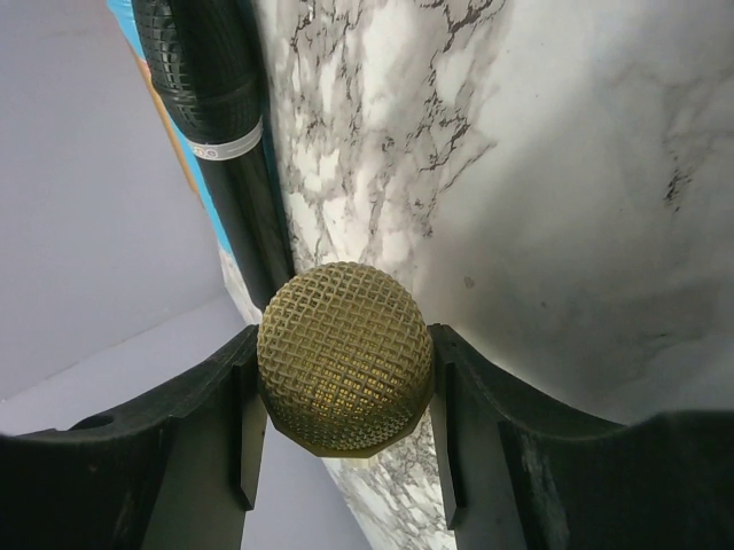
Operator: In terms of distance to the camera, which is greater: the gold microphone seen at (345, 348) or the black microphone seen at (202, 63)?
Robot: The black microphone is deeper.
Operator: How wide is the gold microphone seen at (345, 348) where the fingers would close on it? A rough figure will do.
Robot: Approximately 5 centimetres.
